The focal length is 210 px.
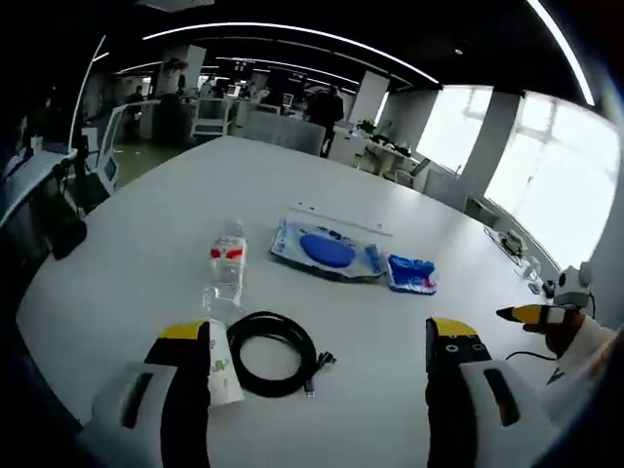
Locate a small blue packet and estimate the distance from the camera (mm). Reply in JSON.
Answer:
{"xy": [410, 275], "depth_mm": 396}

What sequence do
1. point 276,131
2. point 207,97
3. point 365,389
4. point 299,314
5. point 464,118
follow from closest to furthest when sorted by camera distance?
point 365,389, point 299,314, point 276,131, point 207,97, point 464,118

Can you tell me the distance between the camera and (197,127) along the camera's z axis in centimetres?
204.5

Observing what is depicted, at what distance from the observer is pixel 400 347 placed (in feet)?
0.848

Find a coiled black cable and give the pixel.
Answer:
(273,351)

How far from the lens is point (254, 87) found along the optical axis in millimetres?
2863

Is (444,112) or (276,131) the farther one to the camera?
(444,112)

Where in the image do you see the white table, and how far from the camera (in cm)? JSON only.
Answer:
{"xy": [146, 225], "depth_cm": 29.1}

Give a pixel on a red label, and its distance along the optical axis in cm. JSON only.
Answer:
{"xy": [230, 253], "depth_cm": 24.4}

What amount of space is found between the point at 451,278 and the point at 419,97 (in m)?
5.381

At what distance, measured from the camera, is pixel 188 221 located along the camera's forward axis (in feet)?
1.123

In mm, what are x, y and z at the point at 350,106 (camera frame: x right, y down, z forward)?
(940, -3618, 5133)

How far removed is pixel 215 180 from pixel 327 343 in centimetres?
48.4

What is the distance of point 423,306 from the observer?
34.6cm

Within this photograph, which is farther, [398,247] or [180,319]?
[398,247]

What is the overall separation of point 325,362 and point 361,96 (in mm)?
6093

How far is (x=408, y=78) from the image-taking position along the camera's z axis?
13.005ft

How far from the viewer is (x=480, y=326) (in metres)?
0.331

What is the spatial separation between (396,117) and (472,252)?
571.6 centimetres

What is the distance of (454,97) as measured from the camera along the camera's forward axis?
2.723 m

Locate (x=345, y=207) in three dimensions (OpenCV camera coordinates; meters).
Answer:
(0.080, -0.072, 0.595)

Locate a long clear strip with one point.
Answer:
(341, 218)
